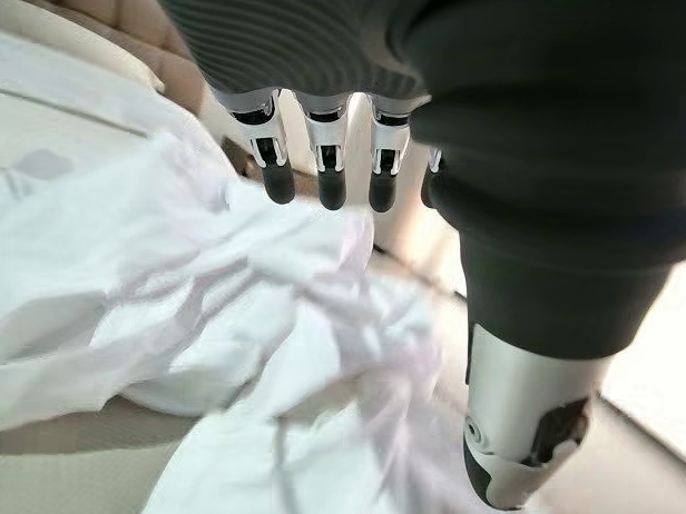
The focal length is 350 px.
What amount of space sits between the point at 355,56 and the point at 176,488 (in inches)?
5.73

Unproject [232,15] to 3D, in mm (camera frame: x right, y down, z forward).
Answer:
(-20, -43, 65)

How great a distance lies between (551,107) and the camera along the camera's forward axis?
0.144ft

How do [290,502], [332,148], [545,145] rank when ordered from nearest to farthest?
[545,145]
[290,502]
[332,148]

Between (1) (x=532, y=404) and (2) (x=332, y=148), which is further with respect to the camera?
(2) (x=332, y=148)

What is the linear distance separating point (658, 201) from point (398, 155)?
112 mm

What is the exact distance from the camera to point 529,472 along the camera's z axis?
2.62 inches

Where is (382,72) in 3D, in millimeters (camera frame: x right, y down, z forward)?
(8, -38, 73)

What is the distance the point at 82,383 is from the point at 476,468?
0.463 ft

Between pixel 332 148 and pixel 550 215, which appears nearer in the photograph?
pixel 550 215

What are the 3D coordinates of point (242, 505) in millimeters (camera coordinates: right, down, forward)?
(-33, 82, 110)

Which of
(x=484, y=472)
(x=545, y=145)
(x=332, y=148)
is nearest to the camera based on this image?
(x=545, y=145)

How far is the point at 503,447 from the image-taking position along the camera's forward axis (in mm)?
66

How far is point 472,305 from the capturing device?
0.06 metres

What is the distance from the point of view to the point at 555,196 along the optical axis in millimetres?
48

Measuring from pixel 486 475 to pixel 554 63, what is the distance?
0.08 m

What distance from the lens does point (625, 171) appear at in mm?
43

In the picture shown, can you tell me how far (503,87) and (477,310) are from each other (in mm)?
37

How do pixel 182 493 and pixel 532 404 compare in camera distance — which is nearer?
pixel 532 404

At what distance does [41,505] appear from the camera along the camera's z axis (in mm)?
106

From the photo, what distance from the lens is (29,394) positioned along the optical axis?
4.85 inches

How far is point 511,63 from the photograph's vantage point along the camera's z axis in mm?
45
